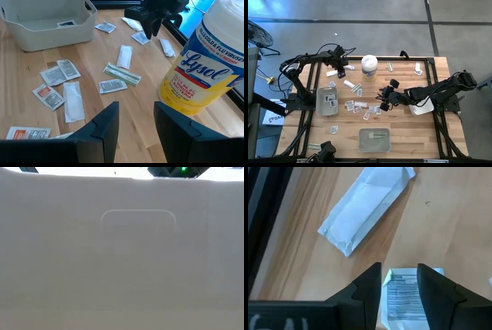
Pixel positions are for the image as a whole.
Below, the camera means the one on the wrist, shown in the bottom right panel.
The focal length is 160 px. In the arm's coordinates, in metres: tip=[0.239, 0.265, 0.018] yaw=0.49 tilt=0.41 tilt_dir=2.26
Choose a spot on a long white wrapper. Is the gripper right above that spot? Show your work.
Long white wrapper: pixel (365, 204)
Spot straight below the gripper: (402, 269)
Error right in the picture: about -0.028 m
Error up in the picture: about 0.050 m
Picture right, in the arm's axes = (cos(yaw), sin(yaw)) = (cos(0.49), sin(0.49)) = (0.882, 0.471)
Picture up, in the arm's axes = (-sin(yaw), cos(yaw)) = (-0.471, 0.882)
Move = error right * picture right + error up * picture up = -0.028 * (0.882, 0.471) + 0.050 * (-0.471, 0.882) = (-0.048, 0.031) m
New position = tip + move = (0.239, 0.265) + (-0.048, 0.031) = (0.191, 0.296) m
Distance to move = sqrt((-0.048)^2 + 0.031^2) = 0.057 m
Lined up (within 0.02 m)? 0.057 >= 0.02, so no
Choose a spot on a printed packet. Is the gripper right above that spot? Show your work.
Printed packet: pixel (401, 282)
Spot straight below the gripper: (402, 269)
Error right in the picture: about -0.001 m
Error up in the picture: about -0.010 m
Picture right, in the arm's axes = (cos(yaw), sin(yaw)) = (cos(0.49), sin(0.49)) = (0.882, 0.471)
Picture up, in the arm's axes = (-sin(yaw), cos(yaw)) = (-0.471, 0.882)
Move = error right * picture right + error up * picture up = -0.001 * (0.882, 0.471) + (-0.010) * (-0.471, 0.882) = (0.004, -0.009) m
New position = tip + move = (0.239, 0.265) + (0.004, -0.009) = (0.243, 0.256) m
Distance to move = sqrt(0.004^2 + (-0.009)^2) = 0.010 m
Lined up (within 0.02 m)? 0.010 < 0.02, so yes
